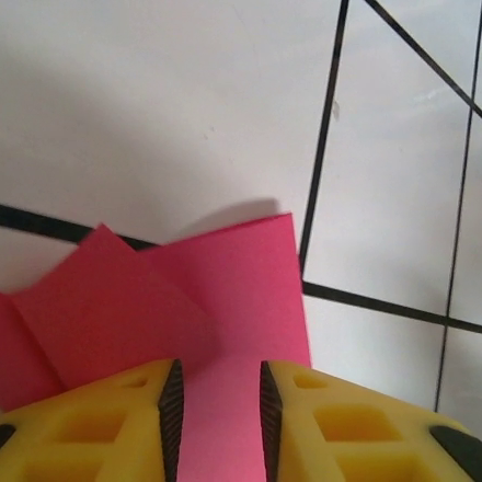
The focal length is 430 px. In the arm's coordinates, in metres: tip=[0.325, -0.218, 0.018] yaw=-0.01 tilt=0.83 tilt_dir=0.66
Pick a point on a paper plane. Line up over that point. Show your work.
Paper plane: pixel (228, 307)
Spot straight below the gripper: (194, 368)
Offset right in the picture ≈ 0.011 m
Offset up in the picture ≈ 0.013 m
Picture right, in the arm's axes = (cos(yaw), sin(yaw)) = (cos(-0.01), sin(-0.01)) = (1.000, -0.010)
Picture up, in the arm's axes = (-sin(yaw), cos(yaw)) = (0.010, 1.000)
Move = offset right × picture right + offset up × picture up = 0.011 × (1.000, -0.010) + 0.013 × (0.010, 1.000) = (0.011, 0.013) m
Target = tip + move = (0.325, -0.218) + (0.011, 0.013) = (0.336, -0.205) m
Length of the move = √(0.011² + 0.013²) = 0.017 m
Lined up already (within 0.02 m)? 0.017 < 0.02, so yes
